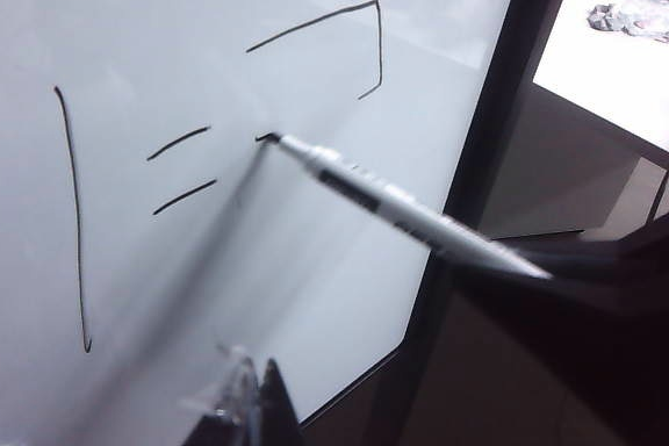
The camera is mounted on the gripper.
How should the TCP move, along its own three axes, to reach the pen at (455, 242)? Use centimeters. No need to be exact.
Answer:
Right by 7 cm, down by 5 cm and forward by 10 cm.
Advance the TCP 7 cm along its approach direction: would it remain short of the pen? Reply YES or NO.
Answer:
YES.
